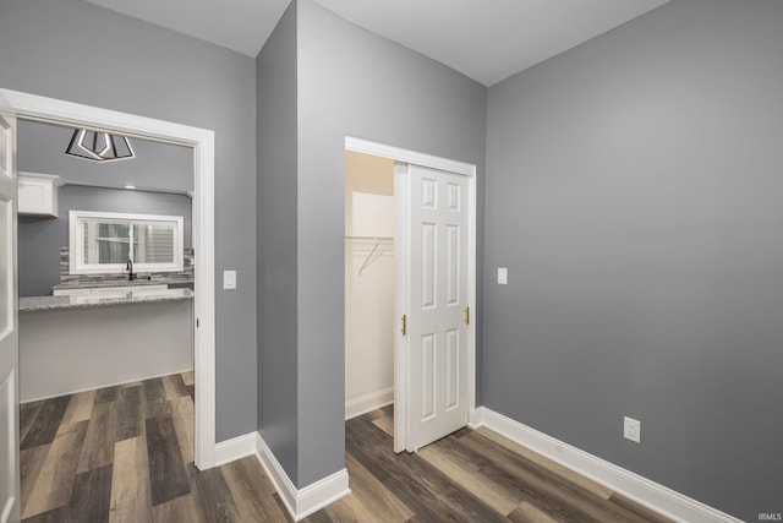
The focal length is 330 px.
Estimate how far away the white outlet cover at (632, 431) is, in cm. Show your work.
Edges: (631, 417), (632, 441)
True span ≈ 14.5 cm
Span in the image = √((632 − 631)² + (441 − 417)²) = 24 px
Depth = focal length × true span / span in the image = 330 × 14.5 / 24 = 199.4 cm
